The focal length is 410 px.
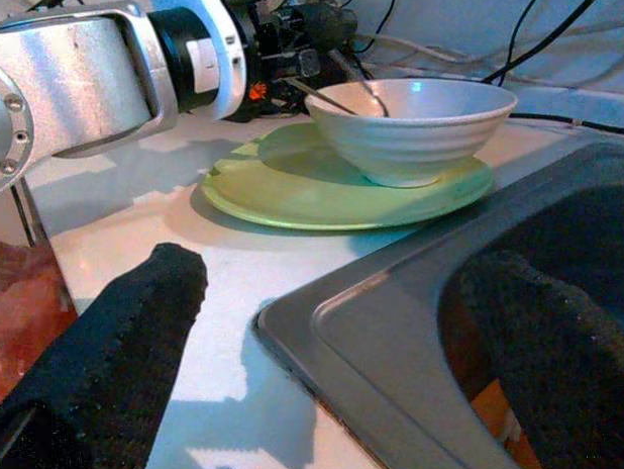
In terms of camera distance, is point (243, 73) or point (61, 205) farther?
point (61, 205)

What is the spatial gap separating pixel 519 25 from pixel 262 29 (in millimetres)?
376

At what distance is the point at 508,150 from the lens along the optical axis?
402 mm

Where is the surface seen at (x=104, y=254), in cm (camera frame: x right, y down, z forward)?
(-13.6, 1.3, 26.5)

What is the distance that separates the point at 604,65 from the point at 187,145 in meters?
0.46

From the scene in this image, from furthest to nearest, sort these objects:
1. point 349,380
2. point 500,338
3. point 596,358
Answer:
point 349,380
point 500,338
point 596,358

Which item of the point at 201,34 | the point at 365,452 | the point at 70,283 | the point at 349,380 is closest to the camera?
the point at 365,452

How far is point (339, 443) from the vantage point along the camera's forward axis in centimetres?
14.4

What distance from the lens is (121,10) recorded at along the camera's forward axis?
0.18 metres

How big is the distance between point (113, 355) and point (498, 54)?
22.20 inches

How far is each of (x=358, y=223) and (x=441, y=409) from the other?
0.414 ft

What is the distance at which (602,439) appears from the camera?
63 mm

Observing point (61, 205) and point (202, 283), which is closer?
point (202, 283)

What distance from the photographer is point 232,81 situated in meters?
0.22

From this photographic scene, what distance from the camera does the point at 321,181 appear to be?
1.093 feet

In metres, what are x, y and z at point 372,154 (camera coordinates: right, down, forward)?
(0.041, -0.055, 0.279)

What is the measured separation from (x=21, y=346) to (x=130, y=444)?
1.142 ft

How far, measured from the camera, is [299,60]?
238 mm

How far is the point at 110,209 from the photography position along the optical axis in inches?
12.64

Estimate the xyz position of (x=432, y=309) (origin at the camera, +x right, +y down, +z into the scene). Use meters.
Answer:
(0.060, 0.037, 0.203)

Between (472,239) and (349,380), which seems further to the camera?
(472,239)

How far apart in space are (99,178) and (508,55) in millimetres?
481

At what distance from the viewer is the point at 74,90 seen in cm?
18.1
